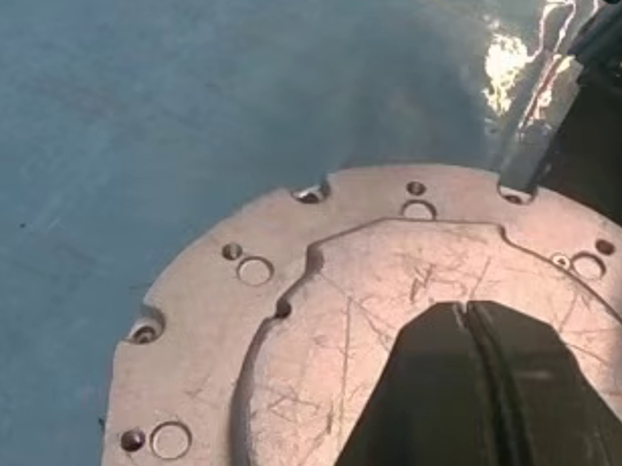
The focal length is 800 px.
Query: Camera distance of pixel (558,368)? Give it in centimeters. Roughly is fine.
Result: About 7 centimeters.
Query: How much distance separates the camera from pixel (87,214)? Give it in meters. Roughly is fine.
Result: About 0.16 meters.
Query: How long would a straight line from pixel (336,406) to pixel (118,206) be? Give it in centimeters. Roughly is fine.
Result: About 8 centimeters.
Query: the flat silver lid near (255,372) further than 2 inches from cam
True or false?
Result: True.
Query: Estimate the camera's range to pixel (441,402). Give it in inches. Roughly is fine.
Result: About 3 inches.
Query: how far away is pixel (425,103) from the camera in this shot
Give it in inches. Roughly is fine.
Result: About 8 inches.
